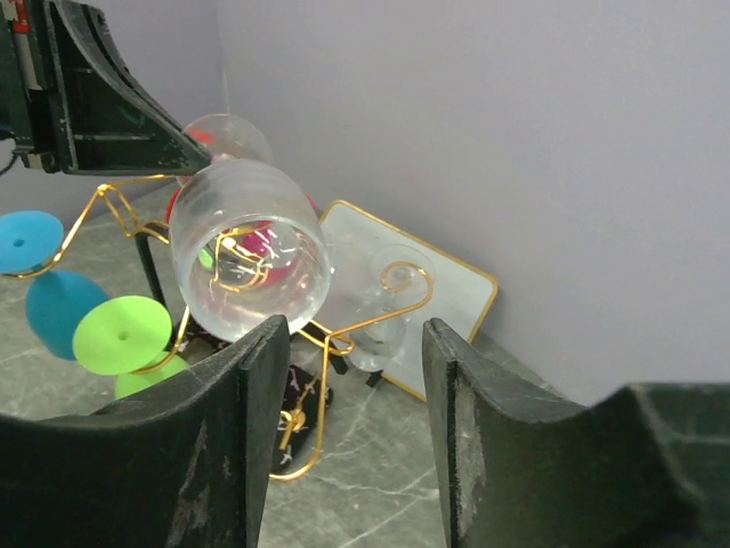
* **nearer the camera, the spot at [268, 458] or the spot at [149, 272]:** The spot at [268, 458]
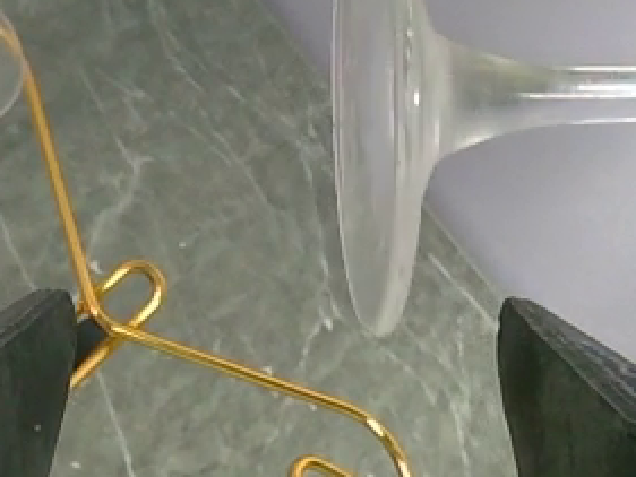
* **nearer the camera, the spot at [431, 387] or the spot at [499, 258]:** The spot at [431, 387]
